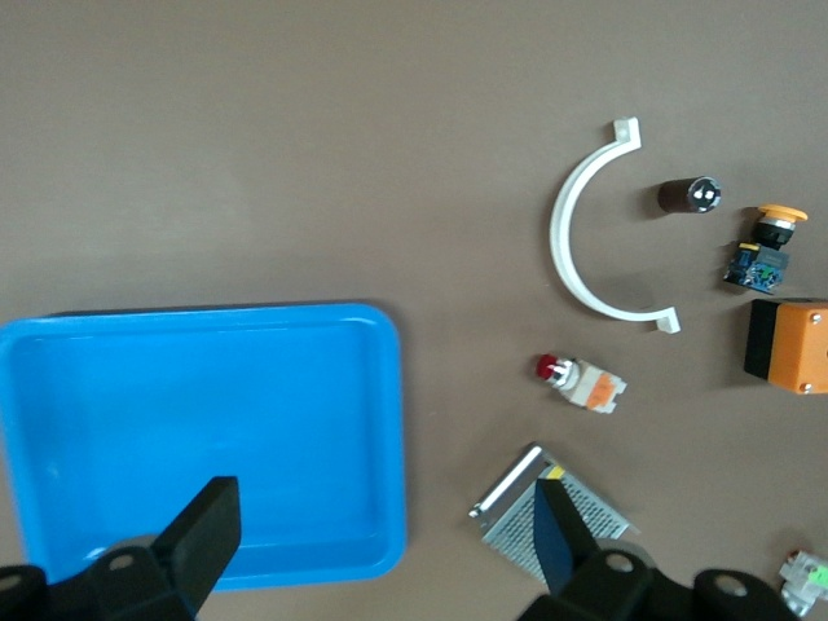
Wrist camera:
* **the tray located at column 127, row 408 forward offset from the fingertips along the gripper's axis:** 11.0 inches
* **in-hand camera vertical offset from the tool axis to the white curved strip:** up 7.5 inches
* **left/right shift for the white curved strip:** right 7.4 inches
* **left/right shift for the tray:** left 9.9 inches
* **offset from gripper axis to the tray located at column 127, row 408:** left 9.9 inches and down 1.8 inches
